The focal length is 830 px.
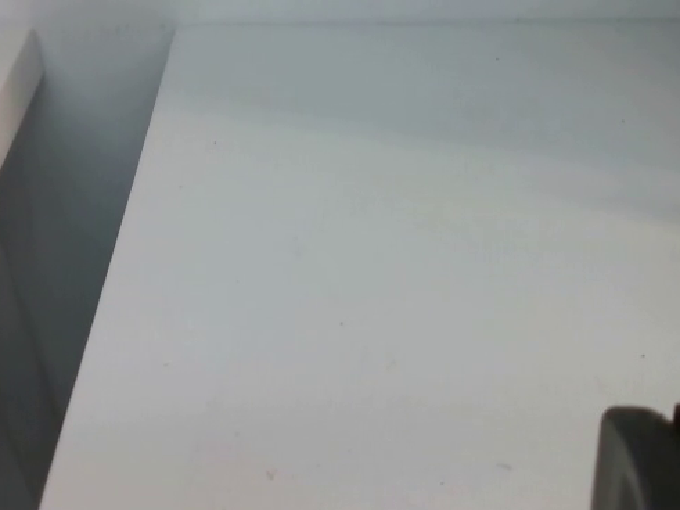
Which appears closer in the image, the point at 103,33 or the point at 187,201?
the point at 187,201

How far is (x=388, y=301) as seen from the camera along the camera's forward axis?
357 mm

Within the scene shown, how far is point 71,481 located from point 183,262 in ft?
0.386

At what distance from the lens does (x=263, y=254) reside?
380 millimetres

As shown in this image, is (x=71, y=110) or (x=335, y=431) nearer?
(x=335, y=431)

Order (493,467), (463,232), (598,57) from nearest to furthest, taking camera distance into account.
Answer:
(493,467)
(463,232)
(598,57)

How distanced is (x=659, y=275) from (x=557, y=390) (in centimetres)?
8.9

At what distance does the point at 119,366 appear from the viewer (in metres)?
0.326

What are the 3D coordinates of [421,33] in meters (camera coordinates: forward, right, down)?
(0.561, 0.055, -0.148)

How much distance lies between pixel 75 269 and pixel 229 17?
10.31 inches

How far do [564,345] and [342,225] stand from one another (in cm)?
11.9

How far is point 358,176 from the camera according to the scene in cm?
43.0

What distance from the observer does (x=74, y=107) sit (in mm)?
602

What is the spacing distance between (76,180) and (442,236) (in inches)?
14.05

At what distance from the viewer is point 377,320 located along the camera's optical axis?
0.348 metres

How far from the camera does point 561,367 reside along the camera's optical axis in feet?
1.081

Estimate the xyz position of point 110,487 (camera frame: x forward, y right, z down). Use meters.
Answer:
(0.284, -0.078, 0.078)

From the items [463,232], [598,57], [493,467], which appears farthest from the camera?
[598,57]

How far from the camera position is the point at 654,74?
52.0cm

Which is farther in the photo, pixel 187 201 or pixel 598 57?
pixel 598 57

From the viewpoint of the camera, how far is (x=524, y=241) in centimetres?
39.0

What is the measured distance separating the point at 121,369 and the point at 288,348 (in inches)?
2.58

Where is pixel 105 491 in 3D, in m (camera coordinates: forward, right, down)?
(0.283, -0.079, 0.079)
